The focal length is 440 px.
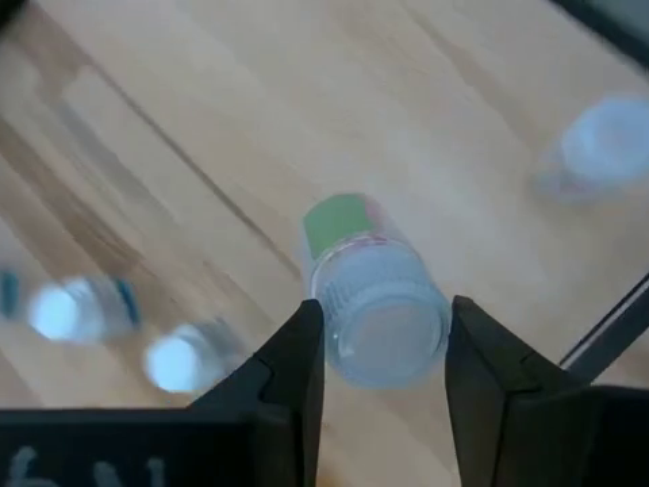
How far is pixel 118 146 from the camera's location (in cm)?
43.5

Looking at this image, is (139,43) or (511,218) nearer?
(511,218)

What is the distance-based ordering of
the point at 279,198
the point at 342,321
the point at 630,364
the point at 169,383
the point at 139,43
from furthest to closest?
1. the point at 630,364
2. the point at 169,383
3. the point at 139,43
4. the point at 279,198
5. the point at 342,321

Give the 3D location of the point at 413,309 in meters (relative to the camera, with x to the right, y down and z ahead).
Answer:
(0.020, 0.015, 0.101)

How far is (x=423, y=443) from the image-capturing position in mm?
362

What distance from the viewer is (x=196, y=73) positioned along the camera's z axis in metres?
0.264

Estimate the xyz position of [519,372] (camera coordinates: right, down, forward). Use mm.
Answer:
(31, 20, 68)

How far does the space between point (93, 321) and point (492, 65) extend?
0.336 meters

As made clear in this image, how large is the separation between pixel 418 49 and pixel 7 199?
1.423ft

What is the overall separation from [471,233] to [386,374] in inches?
5.62

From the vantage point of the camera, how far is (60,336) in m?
0.333

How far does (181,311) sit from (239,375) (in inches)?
14.27

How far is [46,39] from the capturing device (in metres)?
0.460

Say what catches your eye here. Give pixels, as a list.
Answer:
- clear bluish bottle (379, 325)

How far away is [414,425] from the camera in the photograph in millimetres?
365

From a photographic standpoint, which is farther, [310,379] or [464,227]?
[464,227]

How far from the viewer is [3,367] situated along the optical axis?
432 millimetres

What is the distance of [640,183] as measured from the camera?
217 mm
